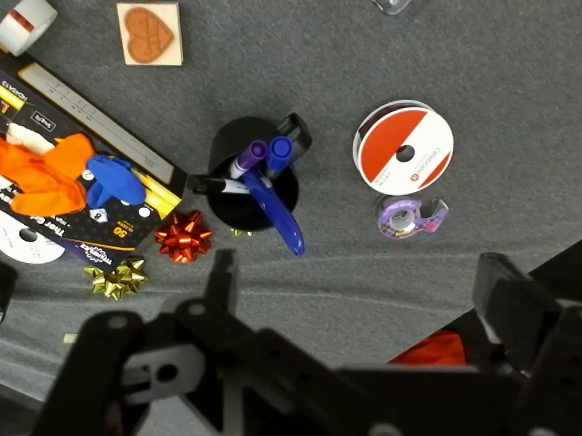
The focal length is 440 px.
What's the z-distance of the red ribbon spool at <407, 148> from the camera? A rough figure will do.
Approximately 18 inches.
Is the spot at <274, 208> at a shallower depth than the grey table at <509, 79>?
yes
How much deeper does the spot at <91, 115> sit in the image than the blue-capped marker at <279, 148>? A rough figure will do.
5 inches.
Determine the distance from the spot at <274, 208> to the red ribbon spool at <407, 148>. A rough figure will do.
About 7 inches apart.
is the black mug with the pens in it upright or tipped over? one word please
upright
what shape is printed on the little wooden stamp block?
it's a heart shape.
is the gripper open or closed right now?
the gripper is open, with its fingers spread wide apart.
